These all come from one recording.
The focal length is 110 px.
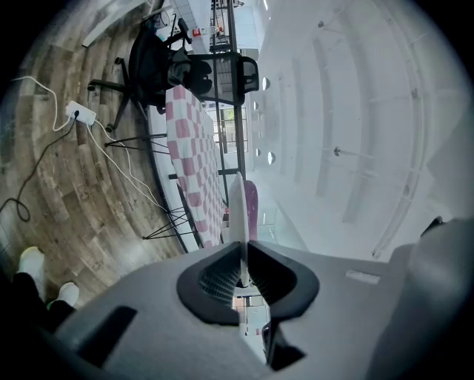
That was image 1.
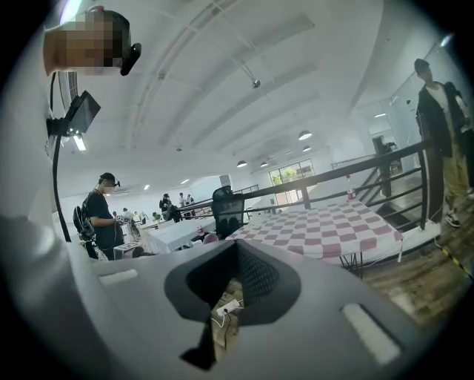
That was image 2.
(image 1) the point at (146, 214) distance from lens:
39 inches
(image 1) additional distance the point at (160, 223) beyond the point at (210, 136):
10 inches
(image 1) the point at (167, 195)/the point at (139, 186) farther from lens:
the point at (167, 195)
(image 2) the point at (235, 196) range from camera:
55 inches
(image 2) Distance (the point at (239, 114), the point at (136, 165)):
185 inches
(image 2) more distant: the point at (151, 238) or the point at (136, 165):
the point at (136, 165)
